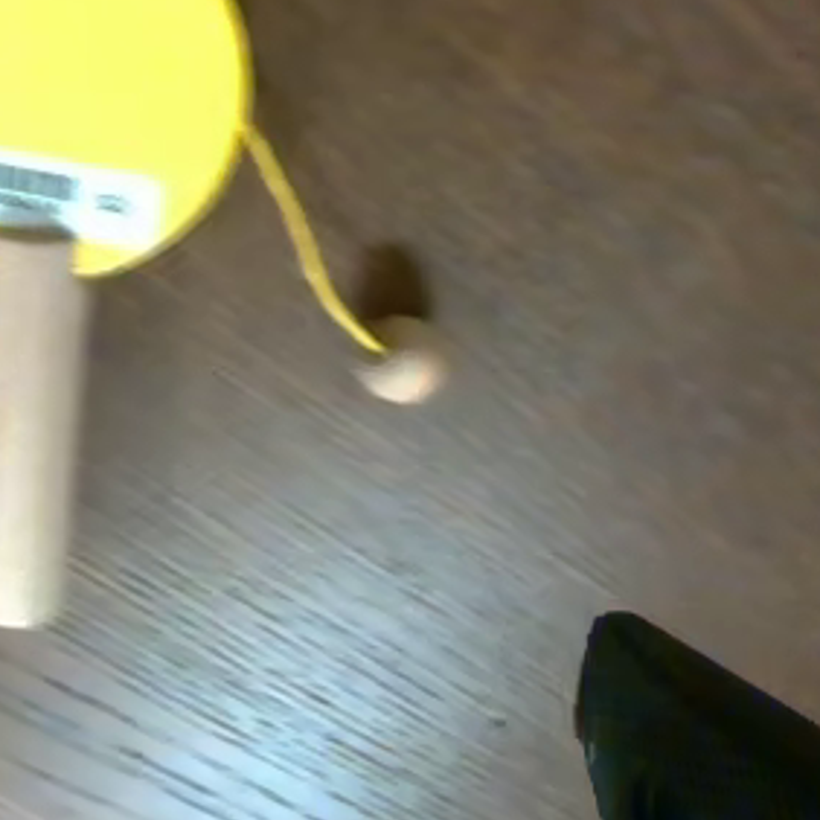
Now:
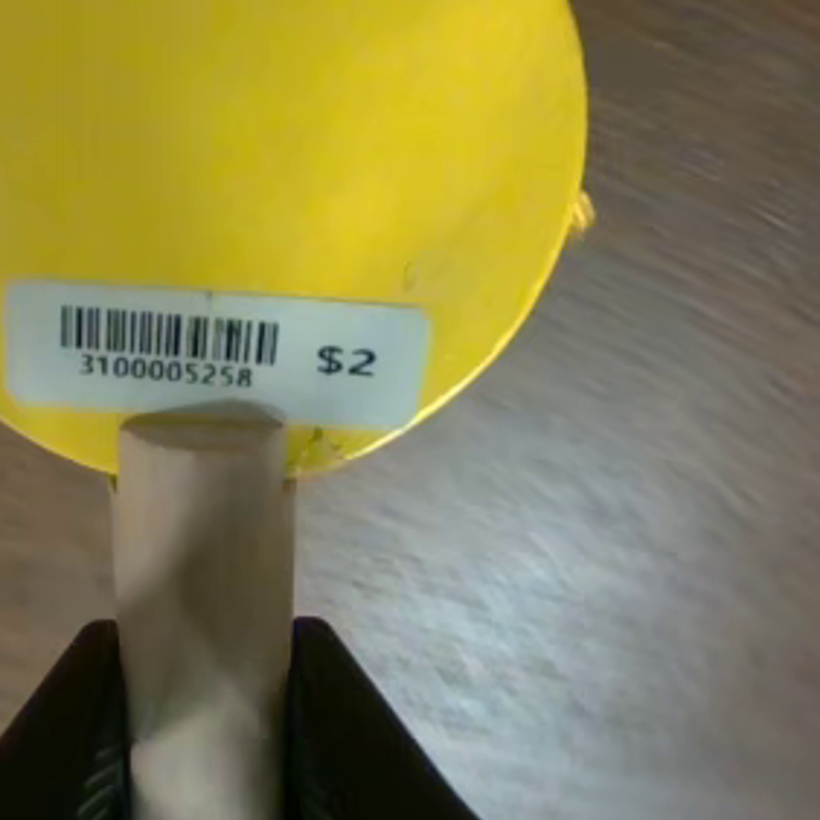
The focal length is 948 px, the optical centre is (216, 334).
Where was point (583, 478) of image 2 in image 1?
[386, 527]
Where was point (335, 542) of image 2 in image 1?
[161, 528]
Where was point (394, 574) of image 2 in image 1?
[205, 572]
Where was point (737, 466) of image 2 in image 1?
[518, 551]
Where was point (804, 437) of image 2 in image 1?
[578, 540]
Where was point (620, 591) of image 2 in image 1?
[397, 640]
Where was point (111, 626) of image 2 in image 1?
on the gripper
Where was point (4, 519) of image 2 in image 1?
out of view
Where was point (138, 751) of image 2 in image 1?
moved
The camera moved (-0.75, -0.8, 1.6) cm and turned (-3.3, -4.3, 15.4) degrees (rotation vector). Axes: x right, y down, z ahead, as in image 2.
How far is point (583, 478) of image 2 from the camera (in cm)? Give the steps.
Match in image 1: (386, 527)
Lens distortion: small
Corrected for the turn = (386, 527) rotated by (3.3, 4.3, -15.4) degrees = (497, 412)
Parallax in x = 497 - 583 = -86 px
Pixels from centre = 497 - 216 = 281 px
Depth = (focal length · move right - pixels from centre · move ahead) / parallax = (948 · (-0.75) - 281 · 1.6) / (-86) = (-711 - 449.6) / (-86) = -1160.6 / (-86) = 13.5 cm
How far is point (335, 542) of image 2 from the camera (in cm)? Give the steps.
Match in image 1: (161, 528)
Lens distortion: small
Corrected for the turn = (161, 528) rotated by (3.3, 4.3, -15.4) degrees = (277, 470)
Parallax in y = 470 - 542 = -72 px
Pixels from centre = 470 - 334 = 136 px
Depth = (focal length · move down - pixels from centre · move ahead) / parallax = (948 · (-0.8) - 136 · 1.6) / (-72) = (-758.4 - 217.6) / (-72) = -976 / (-72) = 13.6 cm
